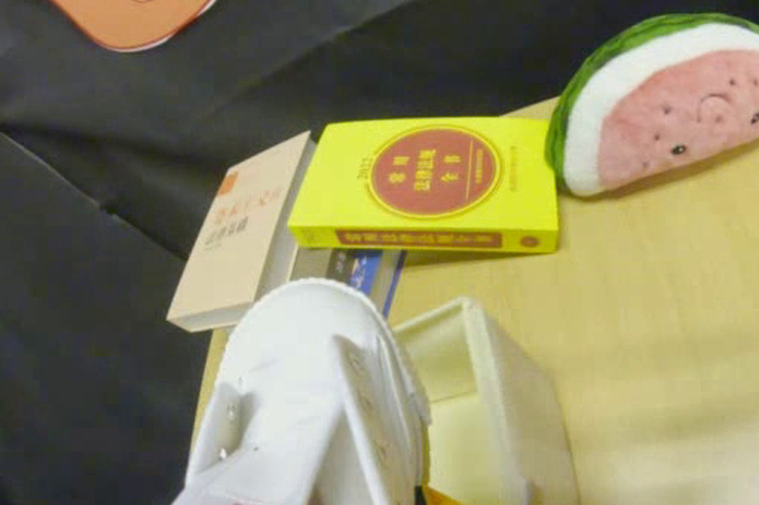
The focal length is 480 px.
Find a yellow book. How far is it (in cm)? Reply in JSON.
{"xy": [421, 181], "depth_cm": 47.7}
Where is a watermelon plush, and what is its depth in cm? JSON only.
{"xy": [697, 82], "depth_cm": 34.3}
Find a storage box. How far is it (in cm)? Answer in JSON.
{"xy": [499, 441], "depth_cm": 22.6}
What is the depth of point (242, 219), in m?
0.56
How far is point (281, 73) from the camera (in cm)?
64.4
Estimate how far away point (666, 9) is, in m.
0.52
